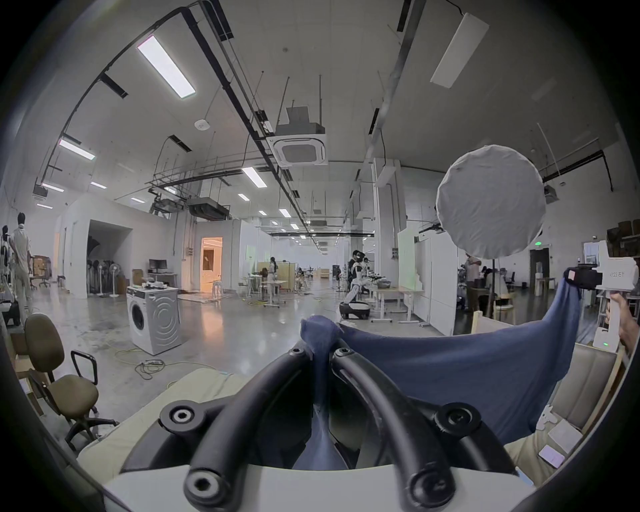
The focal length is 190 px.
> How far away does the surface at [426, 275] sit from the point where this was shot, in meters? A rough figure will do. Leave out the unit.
3.54
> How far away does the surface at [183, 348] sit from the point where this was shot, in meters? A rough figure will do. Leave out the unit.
2.06
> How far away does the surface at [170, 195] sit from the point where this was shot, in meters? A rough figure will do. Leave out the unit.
5.61
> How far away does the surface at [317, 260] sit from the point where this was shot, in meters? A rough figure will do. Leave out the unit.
7.55
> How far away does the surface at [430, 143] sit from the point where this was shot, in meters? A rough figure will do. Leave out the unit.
4.64
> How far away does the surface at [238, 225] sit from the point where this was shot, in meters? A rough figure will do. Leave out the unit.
6.88
